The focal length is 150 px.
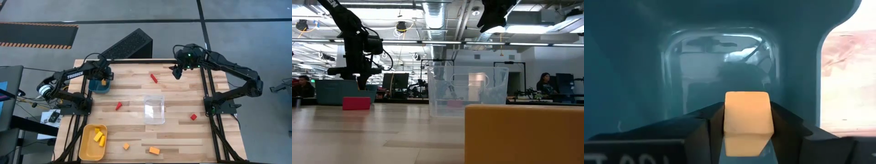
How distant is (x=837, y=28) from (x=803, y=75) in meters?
0.077

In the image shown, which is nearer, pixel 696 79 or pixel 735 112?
pixel 735 112

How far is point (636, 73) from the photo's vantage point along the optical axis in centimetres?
12.3

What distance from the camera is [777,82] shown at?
0.468 feet

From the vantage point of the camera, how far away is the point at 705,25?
13.8 cm

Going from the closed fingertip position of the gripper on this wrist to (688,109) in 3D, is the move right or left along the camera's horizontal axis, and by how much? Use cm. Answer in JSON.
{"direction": "left", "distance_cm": 5.3}

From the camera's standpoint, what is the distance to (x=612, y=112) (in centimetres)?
10.7

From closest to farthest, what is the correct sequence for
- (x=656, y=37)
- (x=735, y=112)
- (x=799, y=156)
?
(x=799, y=156) < (x=735, y=112) < (x=656, y=37)

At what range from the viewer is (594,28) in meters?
0.093

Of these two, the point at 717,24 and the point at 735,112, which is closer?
the point at 735,112

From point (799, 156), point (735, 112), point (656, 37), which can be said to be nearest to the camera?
point (799, 156)

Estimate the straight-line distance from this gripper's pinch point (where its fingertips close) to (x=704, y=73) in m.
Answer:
0.058

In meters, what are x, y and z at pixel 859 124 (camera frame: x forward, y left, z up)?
(0.151, -0.133, -0.042)

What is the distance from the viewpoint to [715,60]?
0.467 feet

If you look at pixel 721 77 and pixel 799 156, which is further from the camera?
pixel 721 77

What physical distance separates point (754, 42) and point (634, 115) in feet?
0.411

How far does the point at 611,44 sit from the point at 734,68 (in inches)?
3.80

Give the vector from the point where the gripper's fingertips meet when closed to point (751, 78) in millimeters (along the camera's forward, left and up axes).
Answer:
(34, -10, 24)

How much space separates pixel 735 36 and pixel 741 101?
7.5cm

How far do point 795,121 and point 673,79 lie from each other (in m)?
0.116

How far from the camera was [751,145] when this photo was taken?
0.301 feet

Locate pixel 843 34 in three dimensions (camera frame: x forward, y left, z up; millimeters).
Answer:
(144, -111, 48)

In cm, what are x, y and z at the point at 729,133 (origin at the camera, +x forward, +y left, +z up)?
(8.2, 0.1, -2.8)

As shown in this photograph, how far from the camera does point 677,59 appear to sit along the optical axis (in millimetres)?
143

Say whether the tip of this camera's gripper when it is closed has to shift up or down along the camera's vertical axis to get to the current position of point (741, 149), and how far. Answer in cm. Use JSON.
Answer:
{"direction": "down", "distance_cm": 2.4}

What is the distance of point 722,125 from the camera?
3.53 inches

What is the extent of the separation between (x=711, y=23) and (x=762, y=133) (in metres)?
0.106
